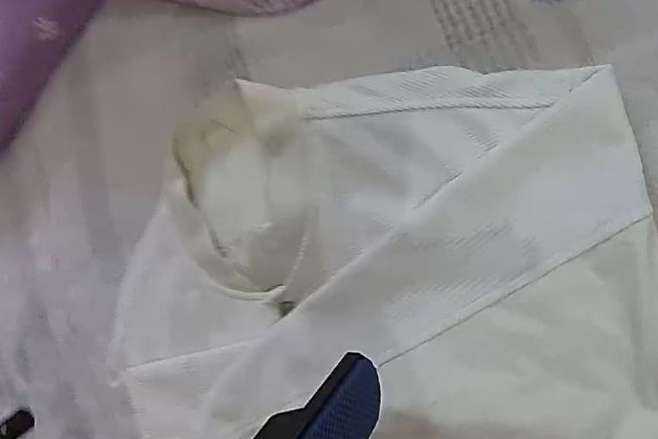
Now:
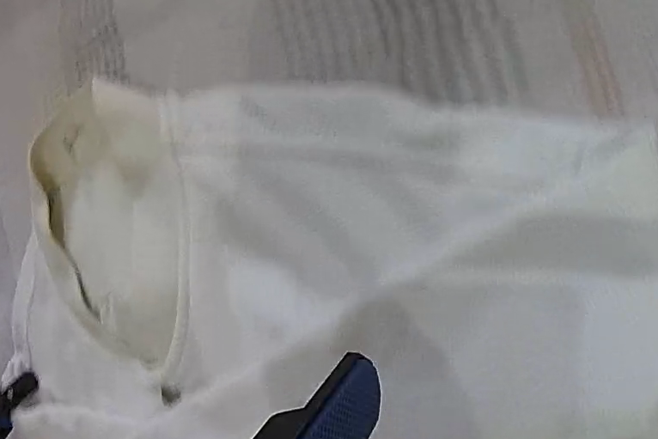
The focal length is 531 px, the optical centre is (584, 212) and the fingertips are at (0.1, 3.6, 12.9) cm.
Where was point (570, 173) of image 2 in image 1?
[567, 97]
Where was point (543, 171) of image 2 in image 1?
[551, 98]
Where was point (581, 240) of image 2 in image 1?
[579, 132]
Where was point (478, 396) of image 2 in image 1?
[523, 244]
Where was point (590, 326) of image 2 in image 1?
[591, 181]
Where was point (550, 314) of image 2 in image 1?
[565, 178]
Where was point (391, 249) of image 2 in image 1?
[463, 157]
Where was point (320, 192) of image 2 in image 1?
[415, 131]
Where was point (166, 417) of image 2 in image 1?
[284, 322]
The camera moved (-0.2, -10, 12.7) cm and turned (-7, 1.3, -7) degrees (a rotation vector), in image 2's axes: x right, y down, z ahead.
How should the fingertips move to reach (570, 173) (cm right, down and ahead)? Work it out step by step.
Match in image 1: (567, 97)
Lens distortion: small
Corrected for the turn = (567, 97) rotated by (7, -1.3, 7) degrees = (573, 25)
Disparity in y = 25 − 173 = -148 px
Pixels from centre = 25 − 212 = -187 px
Depth = (focal length × move down − pixels from centre × move ahead) / disparity = (531 × (-10) − (-187) × 12.7) / (-148) = (-5310 − (-2374.9)) / (-148) = -2935.1 / (-148) = 19.8 cm
Right of the camera = (x − centre x) × depth / focal length = (570 − 584) × 19.8 / 531 = -0.5 cm
Down from the camera = (y − centre y) × depth / focal length = (173 − 212) × 19.8 / 531 = -1.5 cm
Offset = (right, down, depth) − fingertips = (-0.5, -1.5, 19.8) − (0.1, 3.6, 12.9) = (-0.6, -5.1, 6.9) cm
Between the fingers? no
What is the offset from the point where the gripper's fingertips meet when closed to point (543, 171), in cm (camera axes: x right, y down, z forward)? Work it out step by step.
Match in image 1: (551, 98)
Lens distortion: small
Corrected for the turn = (551, 98) rotated by (7, -1.3, 7) degrees = (556, 24)
Disparity in y = 24 − 171 = -147 px
Pixels from centre = 24 − 212 = -188 px
Depth = (focal length × move down − pixels from centre × move ahead) / disparity = (531 × (-10) − (-188) × 12.7) / (-147) = (-5310 − (-2387.6)) / (-147) = -2922.4 / (-147) = 19.9 cm
Right of the camera = (x − centre x) × depth / focal length = (543 − 584) × 19.9 / 531 = -1.5 cm
Down from the camera = (y − centre y) × depth / focal length = (171 − 212) × 19.9 / 531 = -1.5 cm
Offset = (right, down, depth) − fingertips = (-1.5, -1.5, 19.9) − (0.1, 3.6, 12.9) = (-1.6, -5.1, 7.0) cm
Between the fingers? no
